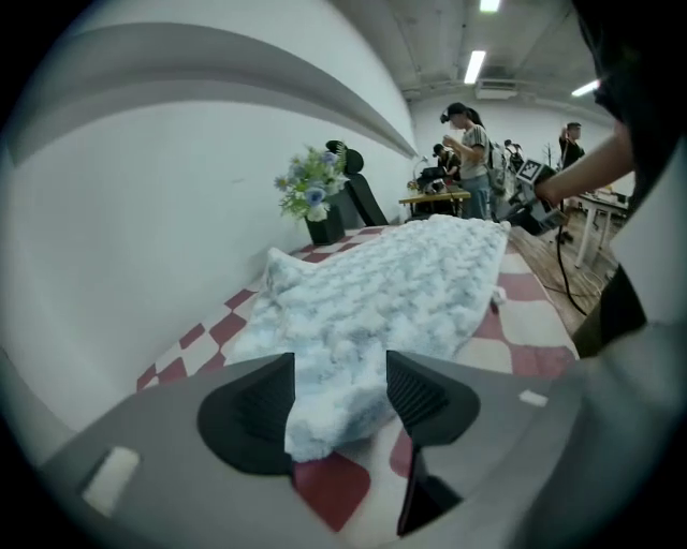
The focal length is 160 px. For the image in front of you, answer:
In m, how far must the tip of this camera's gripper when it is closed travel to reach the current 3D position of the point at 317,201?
0.306

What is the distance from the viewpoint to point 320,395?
132 mm

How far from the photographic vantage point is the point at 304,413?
0.118 metres

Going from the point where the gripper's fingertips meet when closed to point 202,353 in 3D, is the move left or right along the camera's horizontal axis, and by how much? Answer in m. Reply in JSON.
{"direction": "left", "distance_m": 0.248}

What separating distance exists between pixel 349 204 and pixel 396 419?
0.901 meters

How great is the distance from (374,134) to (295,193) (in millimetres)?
1575

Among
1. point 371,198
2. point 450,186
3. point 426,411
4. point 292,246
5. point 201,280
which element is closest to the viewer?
point 426,411

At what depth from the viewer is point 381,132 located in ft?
4.741

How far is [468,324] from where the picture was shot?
0.147 metres

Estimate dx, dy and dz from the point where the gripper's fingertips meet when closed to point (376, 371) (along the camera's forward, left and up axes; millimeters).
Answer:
(30, -24, -42)

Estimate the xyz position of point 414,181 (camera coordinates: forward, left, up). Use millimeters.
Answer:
(1323, -672, 860)

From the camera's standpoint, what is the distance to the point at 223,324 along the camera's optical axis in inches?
10.60

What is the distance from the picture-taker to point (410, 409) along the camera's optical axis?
2.60 inches

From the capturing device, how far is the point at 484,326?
0.465ft

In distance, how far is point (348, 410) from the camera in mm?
115

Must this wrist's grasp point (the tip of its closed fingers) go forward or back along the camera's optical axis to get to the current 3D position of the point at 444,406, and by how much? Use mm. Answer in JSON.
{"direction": "back", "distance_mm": 65}

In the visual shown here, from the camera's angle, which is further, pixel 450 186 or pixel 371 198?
pixel 450 186

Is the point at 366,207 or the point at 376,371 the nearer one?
the point at 376,371

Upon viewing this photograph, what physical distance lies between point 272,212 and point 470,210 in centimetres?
161.6

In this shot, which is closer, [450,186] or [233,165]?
[233,165]

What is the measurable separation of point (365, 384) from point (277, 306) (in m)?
0.187

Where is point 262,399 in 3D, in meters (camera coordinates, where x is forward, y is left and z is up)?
(0.057, 0.036, -0.057)

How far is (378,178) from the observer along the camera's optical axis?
4.459 ft

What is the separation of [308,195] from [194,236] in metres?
0.308

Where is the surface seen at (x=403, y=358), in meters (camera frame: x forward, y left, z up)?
(0.080, -0.033, -0.047)

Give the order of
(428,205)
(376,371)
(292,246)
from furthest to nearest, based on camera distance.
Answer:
(428,205) > (292,246) > (376,371)

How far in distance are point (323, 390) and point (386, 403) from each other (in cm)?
6.0
